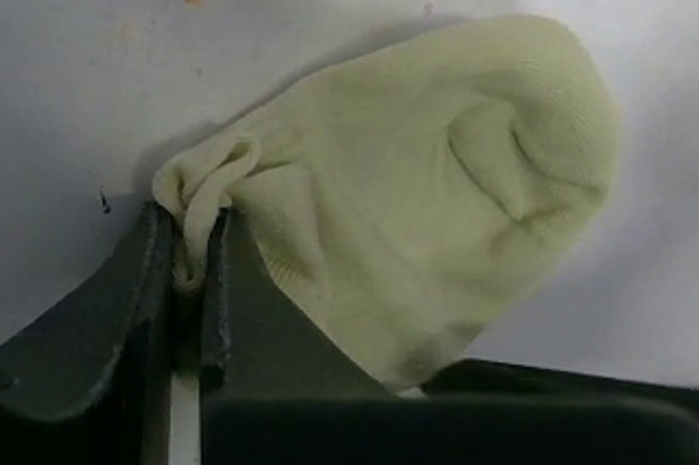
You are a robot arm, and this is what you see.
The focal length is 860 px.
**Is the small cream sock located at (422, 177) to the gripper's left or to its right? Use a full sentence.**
To line up with the small cream sock located at (422, 177), the gripper must shift right.

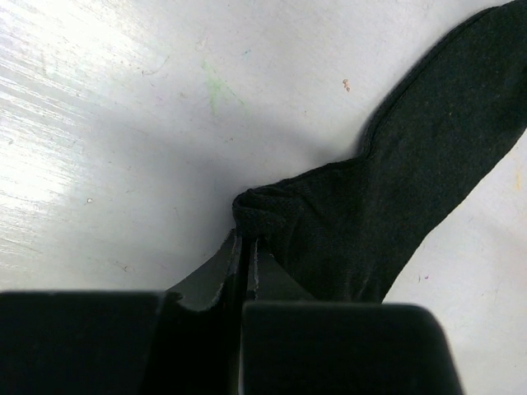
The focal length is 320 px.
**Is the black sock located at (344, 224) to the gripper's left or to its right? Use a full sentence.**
To line up with the black sock located at (344, 224), the gripper must shift right.

